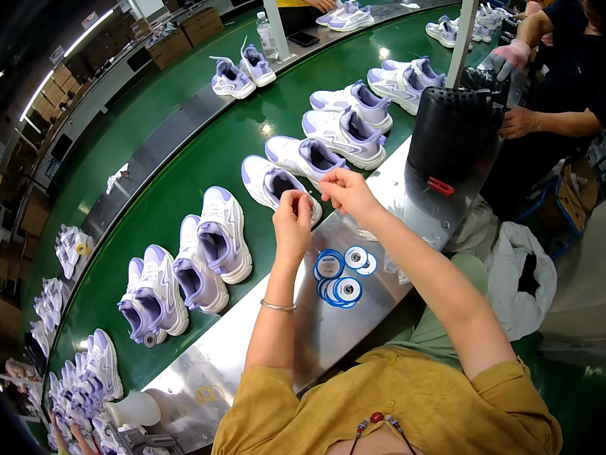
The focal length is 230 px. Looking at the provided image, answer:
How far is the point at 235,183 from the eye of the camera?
63.1 centimetres

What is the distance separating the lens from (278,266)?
37.0cm

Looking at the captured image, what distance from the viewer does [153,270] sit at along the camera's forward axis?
50.6cm

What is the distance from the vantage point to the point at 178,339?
501 mm

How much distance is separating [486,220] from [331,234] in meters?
0.924

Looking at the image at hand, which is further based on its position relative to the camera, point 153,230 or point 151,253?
point 153,230

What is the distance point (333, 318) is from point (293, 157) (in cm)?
36.1

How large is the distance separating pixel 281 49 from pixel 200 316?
95.5 centimetres

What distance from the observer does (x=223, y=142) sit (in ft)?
2.226

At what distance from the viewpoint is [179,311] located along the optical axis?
1.633ft

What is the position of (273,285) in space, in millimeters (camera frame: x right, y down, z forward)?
(-49, 94, 369)

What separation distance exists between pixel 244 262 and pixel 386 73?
26.97 inches

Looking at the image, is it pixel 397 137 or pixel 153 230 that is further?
pixel 153 230

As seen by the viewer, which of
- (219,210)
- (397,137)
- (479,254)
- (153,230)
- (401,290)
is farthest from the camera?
(479,254)

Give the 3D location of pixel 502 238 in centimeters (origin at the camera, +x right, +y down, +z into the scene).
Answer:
(97.6, 7.0, 82.9)

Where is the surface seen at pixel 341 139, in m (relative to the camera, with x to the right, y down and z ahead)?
(0.090, -0.207, 0.517)

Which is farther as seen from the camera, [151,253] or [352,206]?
[151,253]

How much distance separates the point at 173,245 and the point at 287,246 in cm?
42.0

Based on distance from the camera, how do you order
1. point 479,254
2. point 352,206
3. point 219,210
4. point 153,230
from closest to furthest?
point 352,206
point 219,210
point 153,230
point 479,254

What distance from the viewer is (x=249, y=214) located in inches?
22.86

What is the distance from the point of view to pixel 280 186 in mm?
500

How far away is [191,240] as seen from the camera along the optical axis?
500 millimetres

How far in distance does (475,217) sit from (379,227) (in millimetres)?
864
